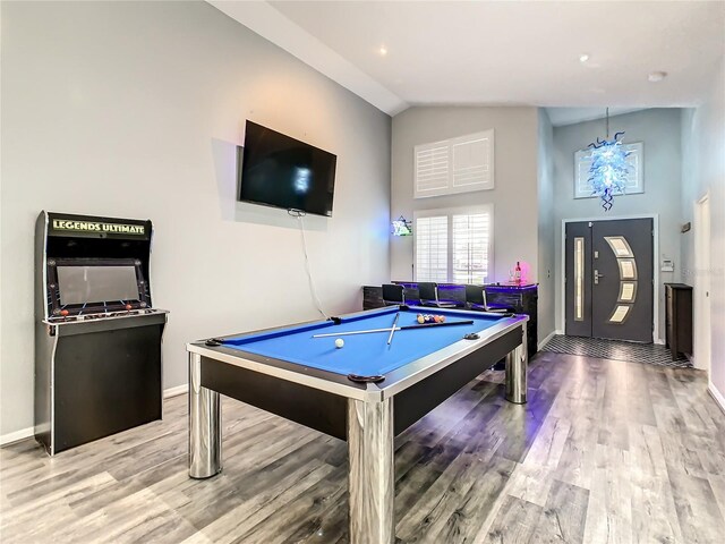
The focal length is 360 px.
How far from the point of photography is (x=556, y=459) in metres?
2.26

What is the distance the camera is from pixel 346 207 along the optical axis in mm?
5461

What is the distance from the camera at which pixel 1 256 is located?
247cm

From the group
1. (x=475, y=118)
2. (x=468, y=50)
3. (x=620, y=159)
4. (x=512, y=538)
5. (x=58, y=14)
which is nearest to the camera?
(x=512, y=538)

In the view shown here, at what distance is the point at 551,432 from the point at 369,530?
6.25 ft

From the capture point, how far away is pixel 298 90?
4.68 meters

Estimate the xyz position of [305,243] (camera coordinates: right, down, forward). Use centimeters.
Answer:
(-76, -38, 479)

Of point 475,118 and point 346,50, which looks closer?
point 346,50

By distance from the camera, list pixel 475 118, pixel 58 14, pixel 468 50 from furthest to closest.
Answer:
1. pixel 475 118
2. pixel 468 50
3. pixel 58 14

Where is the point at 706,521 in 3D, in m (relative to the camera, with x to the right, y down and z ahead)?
(1.62, 1.18, 1.71)

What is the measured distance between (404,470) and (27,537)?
1819mm

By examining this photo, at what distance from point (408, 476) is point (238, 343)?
4.07ft

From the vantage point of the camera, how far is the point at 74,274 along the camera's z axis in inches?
102

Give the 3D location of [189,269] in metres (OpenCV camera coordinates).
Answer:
(-1.69, -0.03, 3.53)

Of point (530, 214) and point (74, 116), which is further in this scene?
point (530, 214)

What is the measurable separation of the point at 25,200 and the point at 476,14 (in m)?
3.80

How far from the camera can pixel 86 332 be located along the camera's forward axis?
249cm

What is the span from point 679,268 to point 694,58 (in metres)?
3.58

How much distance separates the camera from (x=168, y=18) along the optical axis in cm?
334

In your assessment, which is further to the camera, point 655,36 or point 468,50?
point 468,50

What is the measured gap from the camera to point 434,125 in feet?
19.7

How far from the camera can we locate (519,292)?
4535 mm

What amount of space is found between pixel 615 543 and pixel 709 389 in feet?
9.59
